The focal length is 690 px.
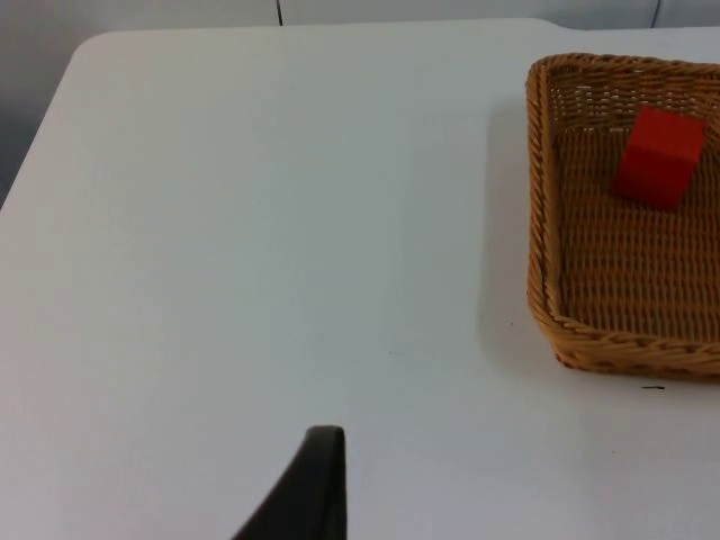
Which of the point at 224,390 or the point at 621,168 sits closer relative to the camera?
the point at 224,390

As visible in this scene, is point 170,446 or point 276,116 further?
point 276,116

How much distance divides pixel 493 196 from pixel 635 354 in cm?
20.8

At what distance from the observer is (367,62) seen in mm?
683

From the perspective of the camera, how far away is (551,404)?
43.8 cm

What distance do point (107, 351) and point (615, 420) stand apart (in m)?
0.335

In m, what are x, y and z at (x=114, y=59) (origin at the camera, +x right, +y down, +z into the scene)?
(-0.250, -0.224, 0.697)

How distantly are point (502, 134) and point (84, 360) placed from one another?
0.385 metres

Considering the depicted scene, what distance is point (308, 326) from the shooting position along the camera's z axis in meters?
0.481

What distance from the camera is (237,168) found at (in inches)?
23.15

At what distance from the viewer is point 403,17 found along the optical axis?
72.2 centimetres

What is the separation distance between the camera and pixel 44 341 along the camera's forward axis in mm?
478

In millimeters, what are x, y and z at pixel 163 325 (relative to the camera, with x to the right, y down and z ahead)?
(-141, 30, 484)

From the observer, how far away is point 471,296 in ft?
1.621

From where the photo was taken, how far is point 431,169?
1.906 feet

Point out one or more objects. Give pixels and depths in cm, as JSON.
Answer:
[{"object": "basket", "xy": [541, 225], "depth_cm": 44.9}]

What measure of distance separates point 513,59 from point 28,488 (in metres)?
0.554

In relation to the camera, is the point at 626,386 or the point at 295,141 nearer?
the point at 626,386
